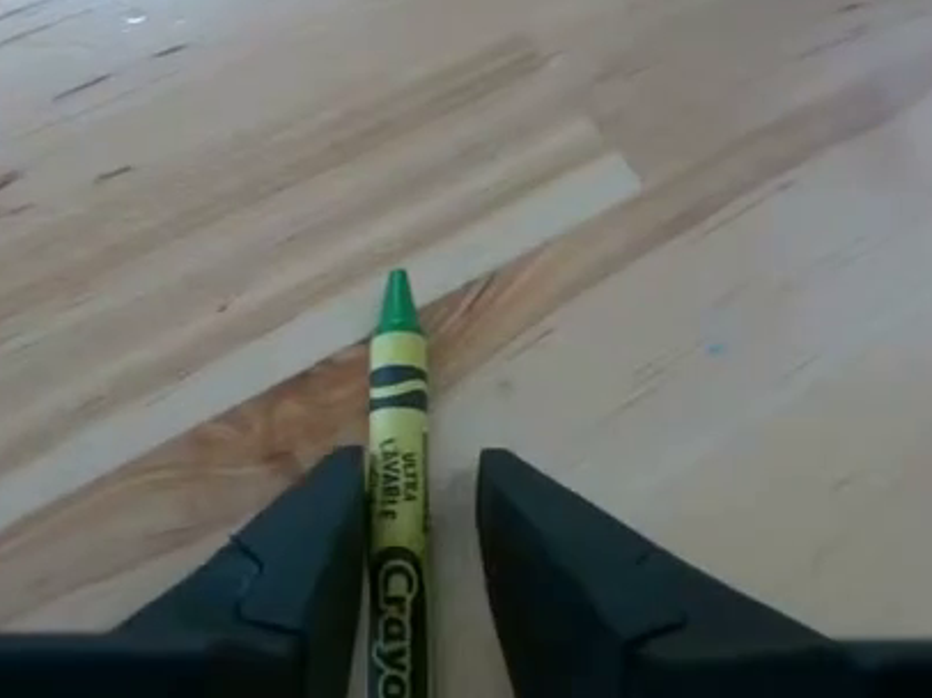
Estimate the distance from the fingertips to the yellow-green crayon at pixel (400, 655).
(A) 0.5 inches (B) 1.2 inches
(B) 1.2 inches
